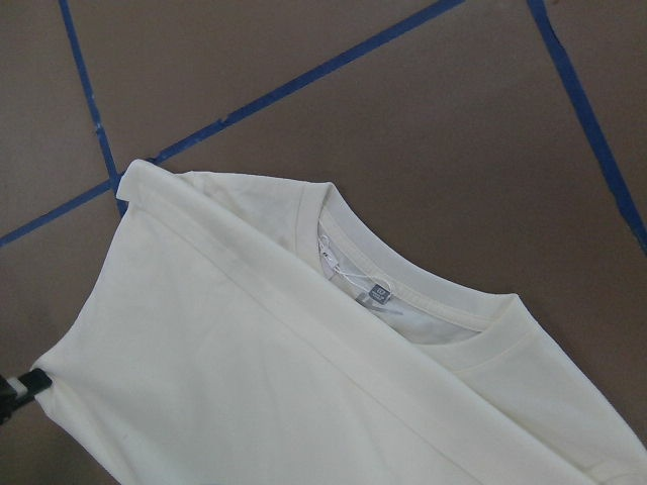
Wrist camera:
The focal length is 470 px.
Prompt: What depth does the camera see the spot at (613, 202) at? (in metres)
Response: Somewhere near 0.313 m.

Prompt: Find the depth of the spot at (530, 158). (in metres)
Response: About 0.331 m from the camera.

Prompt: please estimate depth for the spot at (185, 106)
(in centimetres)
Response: Approximately 43.1 cm.

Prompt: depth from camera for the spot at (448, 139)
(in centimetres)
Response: That's 35.1 cm.

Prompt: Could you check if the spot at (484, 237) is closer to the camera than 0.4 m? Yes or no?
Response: Yes.

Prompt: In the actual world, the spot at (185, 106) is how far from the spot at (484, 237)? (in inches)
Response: 11.3 in or so.

